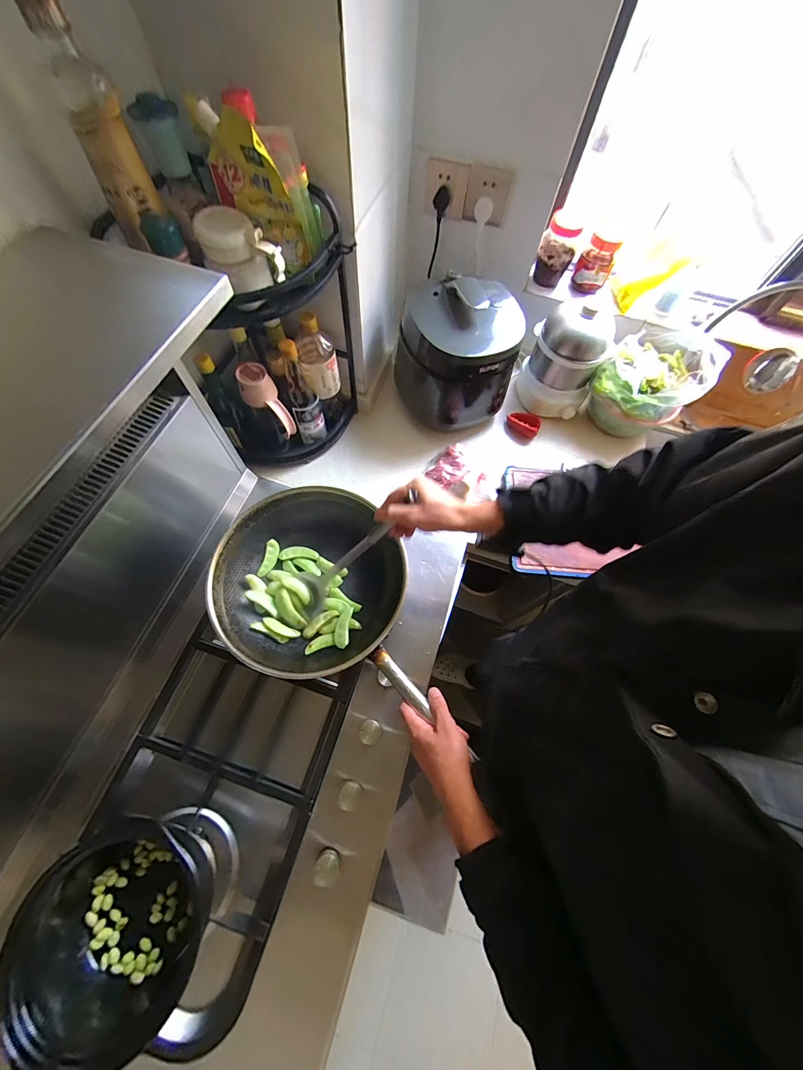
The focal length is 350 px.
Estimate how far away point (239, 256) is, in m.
0.44
